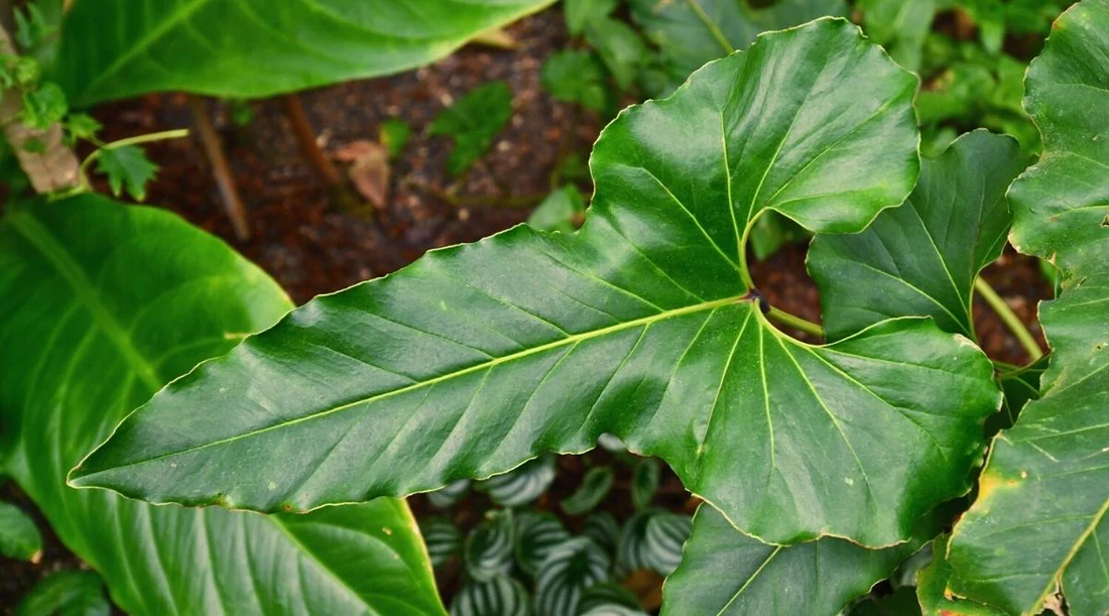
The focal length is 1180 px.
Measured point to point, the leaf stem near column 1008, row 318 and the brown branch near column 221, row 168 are 418 mm apart.
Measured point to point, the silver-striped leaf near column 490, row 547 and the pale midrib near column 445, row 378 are 205 mm apart.
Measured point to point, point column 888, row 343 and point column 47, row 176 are 369 mm apart.
